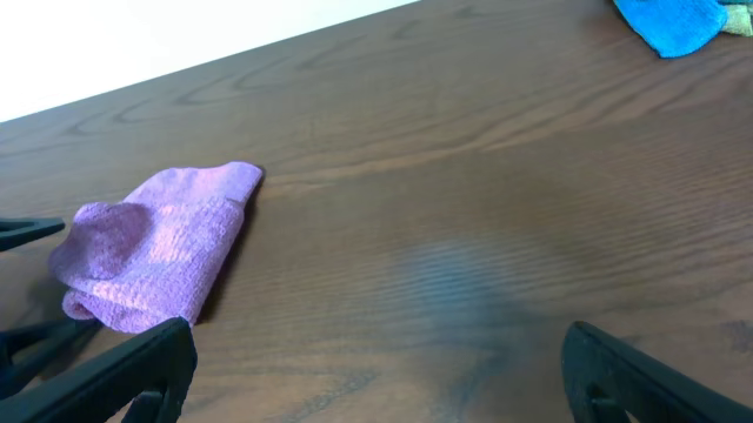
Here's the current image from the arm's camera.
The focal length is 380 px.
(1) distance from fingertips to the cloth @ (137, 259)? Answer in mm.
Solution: approximately 307 millimetres
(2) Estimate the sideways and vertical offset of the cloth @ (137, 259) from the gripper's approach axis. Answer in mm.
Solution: left: 204 millimetres, then down: 103 millimetres
